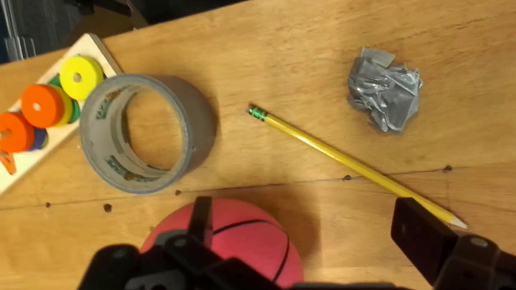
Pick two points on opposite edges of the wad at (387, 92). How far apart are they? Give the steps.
Real span ≈ 5.1 cm
Endpoints: (351, 69), (416, 111)
Span in the image = sqrt((416 - 351)^2 + (111 - 69)^2) = 77 px
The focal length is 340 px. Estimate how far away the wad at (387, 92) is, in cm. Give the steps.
Distance from the camera = focal length * real span / span in the image = 340 * 5.1 / 77 = 22.5 cm
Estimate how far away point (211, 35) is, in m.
0.264
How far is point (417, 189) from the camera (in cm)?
24.9
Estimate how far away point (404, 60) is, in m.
0.233
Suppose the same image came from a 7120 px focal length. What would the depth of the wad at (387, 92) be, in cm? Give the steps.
Distance from the camera = focal length * real span / span in the image = 7120 * 5.1 / 77 = 471.6 cm
